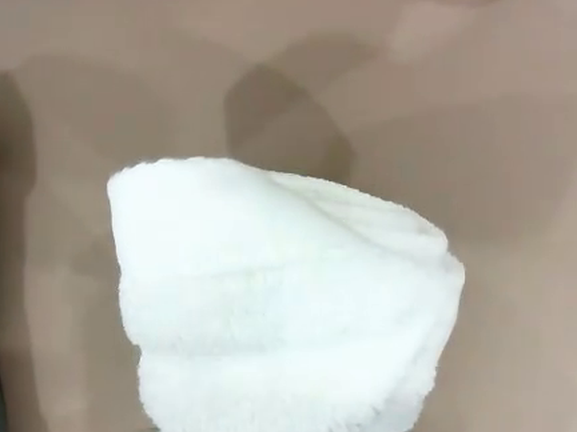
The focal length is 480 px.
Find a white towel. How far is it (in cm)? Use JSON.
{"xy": [290, 302], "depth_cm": 8.4}
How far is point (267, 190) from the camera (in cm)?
8.7
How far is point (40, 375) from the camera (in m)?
0.20
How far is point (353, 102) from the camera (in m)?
0.15
